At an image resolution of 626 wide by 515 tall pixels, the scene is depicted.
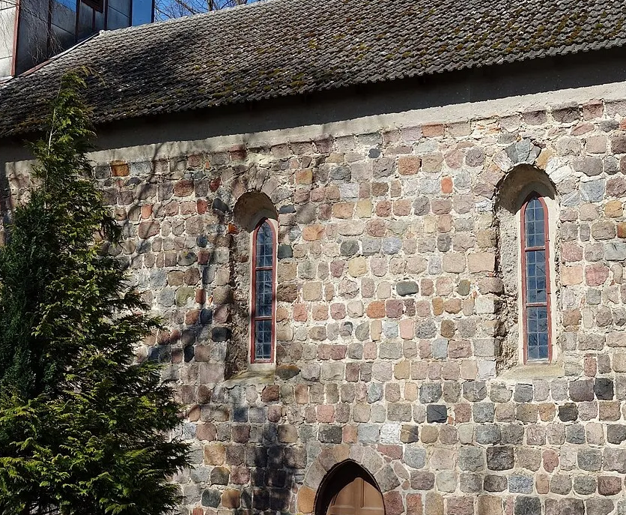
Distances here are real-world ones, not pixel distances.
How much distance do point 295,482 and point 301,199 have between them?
4.02 metres

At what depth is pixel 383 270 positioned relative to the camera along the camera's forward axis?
1516 centimetres

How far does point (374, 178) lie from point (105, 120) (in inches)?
186

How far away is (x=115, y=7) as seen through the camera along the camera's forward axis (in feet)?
80.5

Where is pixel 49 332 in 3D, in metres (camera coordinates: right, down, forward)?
(-3.37, 0.95, 13.79)

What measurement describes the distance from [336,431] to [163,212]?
4.55 m

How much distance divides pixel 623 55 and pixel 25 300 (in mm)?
8372

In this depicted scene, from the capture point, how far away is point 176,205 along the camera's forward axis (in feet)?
55.4

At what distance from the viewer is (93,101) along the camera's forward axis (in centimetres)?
1833

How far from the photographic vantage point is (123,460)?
502 inches

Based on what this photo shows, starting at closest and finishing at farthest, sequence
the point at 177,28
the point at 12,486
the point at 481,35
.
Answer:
the point at 12,486, the point at 481,35, the point at 177,28

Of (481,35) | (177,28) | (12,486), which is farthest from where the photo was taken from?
(177,28)

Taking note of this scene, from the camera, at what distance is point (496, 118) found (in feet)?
48.4

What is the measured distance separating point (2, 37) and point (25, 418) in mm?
11448

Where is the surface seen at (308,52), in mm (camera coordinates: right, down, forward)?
(-84, -3328, 17403)

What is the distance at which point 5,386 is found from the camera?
44.0 ft

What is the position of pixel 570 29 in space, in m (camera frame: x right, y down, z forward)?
(3.51, -3.12, 14.83)

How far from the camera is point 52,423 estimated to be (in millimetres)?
13038

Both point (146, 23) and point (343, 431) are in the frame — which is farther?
point (146, 23)

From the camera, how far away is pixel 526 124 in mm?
14558

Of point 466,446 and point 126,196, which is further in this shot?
point 126,196

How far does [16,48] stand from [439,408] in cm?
1230

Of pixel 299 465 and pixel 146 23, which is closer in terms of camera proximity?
pixel 299 465
